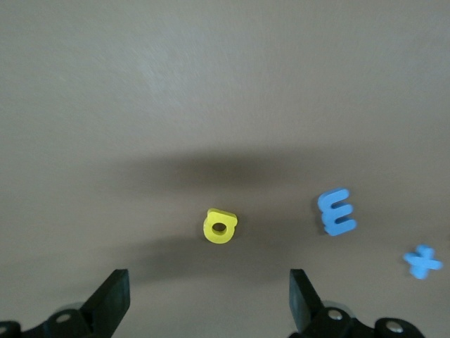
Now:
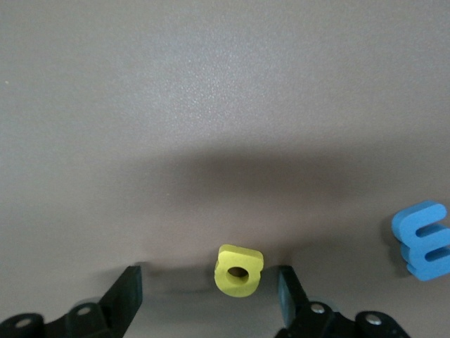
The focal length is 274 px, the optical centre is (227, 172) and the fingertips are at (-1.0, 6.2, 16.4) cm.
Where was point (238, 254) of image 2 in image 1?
[221, 214]
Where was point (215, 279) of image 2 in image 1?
[204, 230]
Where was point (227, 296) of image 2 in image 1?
[211, 243]
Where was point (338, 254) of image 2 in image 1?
[283, 219]
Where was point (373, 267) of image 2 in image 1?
[304, 227]
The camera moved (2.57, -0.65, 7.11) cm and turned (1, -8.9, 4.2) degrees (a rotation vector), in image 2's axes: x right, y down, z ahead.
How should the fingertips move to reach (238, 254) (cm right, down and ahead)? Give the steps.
Same point in image 1: (221, 214)
Lens distortion: small
With the camera's turn undone = (221, 214) rotated by (-1, 8.9, -4.2) degrees = (267, 218)
Shift in y = 218 − 254 = -36 px
Pixels from centre = 218 − 172 = 46 px
Depth = (focal length × move down − pixels from centre × move ahead) ÷ shift = (274 × (-0.65) − 46 × 7.11) ÷ (-36) = (-178.1 − 327.06) ÷ (-36) = -505.16 ÷ (-36) = 14.0 cm
Right of the camera = (x − centre x) × depth ÷ focal length = (238 − 227) × 14.0 ÷ 274 = 0.6 cm
Down from the camera = (y − centre y) × depth ÷ focal length = (254 − 172) × 14.0 ÷ 274 = 4.2 cm
Offset = (right, down, depth) − fingertips = (0.6, 4.2, 14.0) − (-1.0, 6.2, 16.4) = (1.6, -2.0, -2.4) cm
Would closing now pinch that exact spot? no
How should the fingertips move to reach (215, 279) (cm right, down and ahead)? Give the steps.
Same point in image 1: (204, 230)
Lens distortion: small
With the camera's turn undone = (204, 230) rotated by (-1, 8.9, -4.2) degrees = (251, 235)
Shift in y = 235 − 279 = -44 px
Pixels from centre = 235 − 172 = 63 px
Depth = (focal length × move down − pixels from centre × move ahead) ÷ shift = (274 × (-0.65) − 63 × 7.11) ÷ (-44) = (-178.1 − 447.93) ÷ (-44) = -626.03 ÷ (-44) = 14.2 cm
Right of the camera = (x − centre x) × depth ÷ focal length = (215 − 227) × 14.2 ÷ 274 = -0.6 cm
Down from the camera = (y − centre y) × depth ÷ focal length = (279 − 172) × 14.2 ÷ 274 = 5.5 cm
Offset = (right, down, depth) − fingertips = (-0.6, 5.5, 14.2) − (-1.0, 6.2, 16.4) = (0.4, -0.7, -2.2) cm
Would closing now pinch that exact spot? yes
